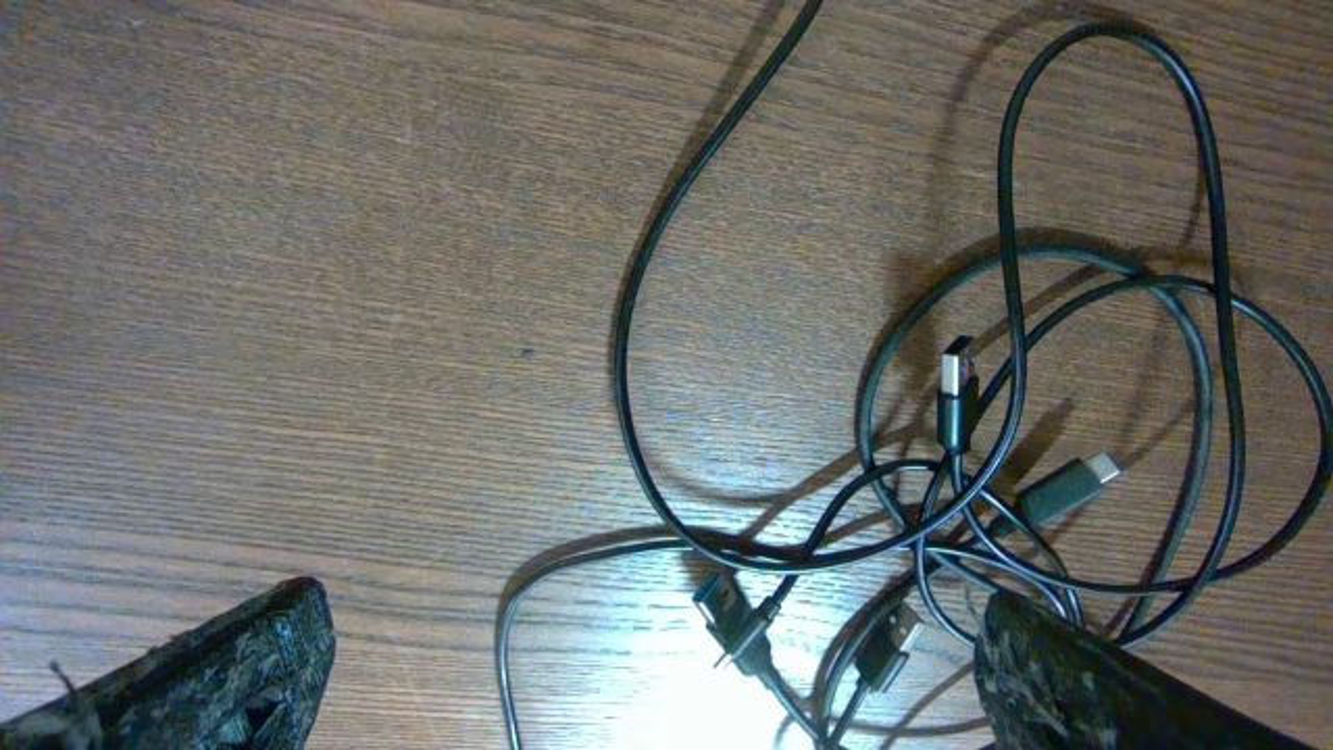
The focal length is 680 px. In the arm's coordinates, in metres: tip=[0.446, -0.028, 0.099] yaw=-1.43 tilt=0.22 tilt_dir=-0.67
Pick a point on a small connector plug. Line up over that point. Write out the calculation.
Small connector plug: pixel (954, 405)
Going straight down, the gripper lands at: (602, 394)
Offset right in the image ~ 0.101 m
Offset up in the image ~ -0.002 m
Image right, in the arm's axes = (cos(yaw), sin(yaw)) = (cos(-1.43), sin(-1.43)) = (0.140, -0.990)
Image up, in the arm's axes = (-sin(yaw), cos(yaw)) = (0.990, 0.140)
Move = offset right * image right + offset up * image up = 0.101 * (0.140, -0.990) + (-0.002) * (0.990, 0.140) = (0.012, -0.100) m
Goal = tip + move = (0.446, -0.028) + (0.012, -0.100) = (0.458, -0.128) m
Distance to move = sqrt(0.012**2 + (-0.100)**2) = 0.101 m
Lined up to begin with (within 0.02 m)? 0.101 >= 0.02, so no
